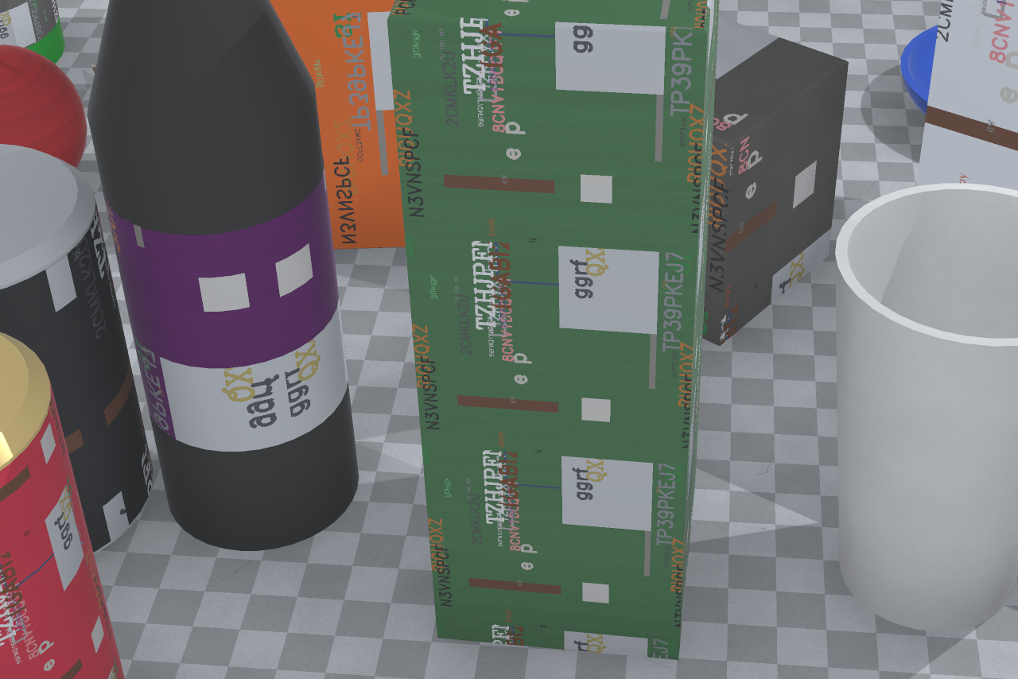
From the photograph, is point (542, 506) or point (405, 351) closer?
point (542, 506)

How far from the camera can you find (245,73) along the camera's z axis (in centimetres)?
43.1

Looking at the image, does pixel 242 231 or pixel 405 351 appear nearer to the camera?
pixel 242 231

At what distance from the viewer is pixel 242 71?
43.0 centimetres

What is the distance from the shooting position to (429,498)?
0.453 m

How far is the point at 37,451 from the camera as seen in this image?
1.259 feet

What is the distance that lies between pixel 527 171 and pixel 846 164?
1.046 feet

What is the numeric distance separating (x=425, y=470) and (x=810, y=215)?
21.4 centimetres

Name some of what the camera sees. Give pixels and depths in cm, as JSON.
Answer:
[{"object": "cup", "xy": [929, 404], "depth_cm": 42.6}]

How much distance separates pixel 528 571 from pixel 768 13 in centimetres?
39.3

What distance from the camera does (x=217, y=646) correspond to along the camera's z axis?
0.487 metres

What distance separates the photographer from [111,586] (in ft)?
1.663

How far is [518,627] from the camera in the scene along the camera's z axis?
479 mm

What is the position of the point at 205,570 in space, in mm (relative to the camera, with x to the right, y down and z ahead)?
(-90, 69, 511)

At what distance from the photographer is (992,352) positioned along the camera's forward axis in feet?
1.341

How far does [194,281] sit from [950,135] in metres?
0.256

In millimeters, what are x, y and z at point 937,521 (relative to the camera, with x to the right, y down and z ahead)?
(113, 48, 453)

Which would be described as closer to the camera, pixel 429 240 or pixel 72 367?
pixel 429 240
